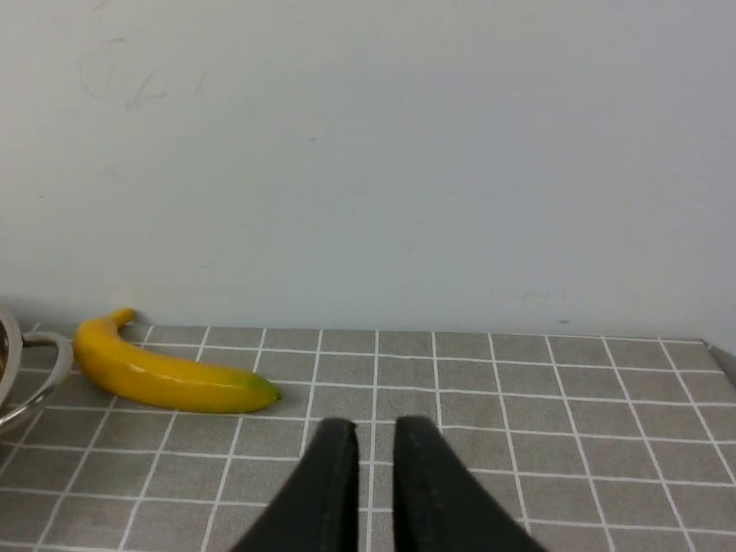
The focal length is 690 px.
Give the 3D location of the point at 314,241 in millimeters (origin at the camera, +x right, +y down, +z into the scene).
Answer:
(-44, -28, 566)

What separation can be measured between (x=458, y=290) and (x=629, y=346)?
5.92 inches

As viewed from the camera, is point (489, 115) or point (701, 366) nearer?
point (489, 115)

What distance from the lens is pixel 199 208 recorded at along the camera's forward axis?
21.75 inches

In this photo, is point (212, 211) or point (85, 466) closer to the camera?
point (85, 466)

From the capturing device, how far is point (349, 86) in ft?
1.620

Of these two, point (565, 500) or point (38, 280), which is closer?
point (565, 500)

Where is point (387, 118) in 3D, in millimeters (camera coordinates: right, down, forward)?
(14, -114, 506)

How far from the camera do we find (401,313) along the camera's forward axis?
60.5cm

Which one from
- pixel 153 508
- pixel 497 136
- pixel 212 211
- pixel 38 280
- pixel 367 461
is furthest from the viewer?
pixel 38 280

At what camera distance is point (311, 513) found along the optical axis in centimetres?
8.3

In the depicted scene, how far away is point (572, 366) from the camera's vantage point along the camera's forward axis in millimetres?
564

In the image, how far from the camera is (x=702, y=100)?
49.2 centimetres

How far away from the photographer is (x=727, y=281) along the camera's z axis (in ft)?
1.887

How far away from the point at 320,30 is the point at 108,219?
0.232m

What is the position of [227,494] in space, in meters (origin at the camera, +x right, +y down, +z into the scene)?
(-0.091, 0.141, 0.446)

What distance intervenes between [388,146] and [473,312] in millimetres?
171

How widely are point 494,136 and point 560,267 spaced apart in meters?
0.131

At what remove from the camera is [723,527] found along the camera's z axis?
1.419 feet

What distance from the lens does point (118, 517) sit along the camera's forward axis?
1.402 feet

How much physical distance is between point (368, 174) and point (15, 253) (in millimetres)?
306

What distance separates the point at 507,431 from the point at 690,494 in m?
0.121

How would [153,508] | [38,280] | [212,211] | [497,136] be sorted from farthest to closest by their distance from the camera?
[38,280] → [212,211] → [497,136] → [153,508]
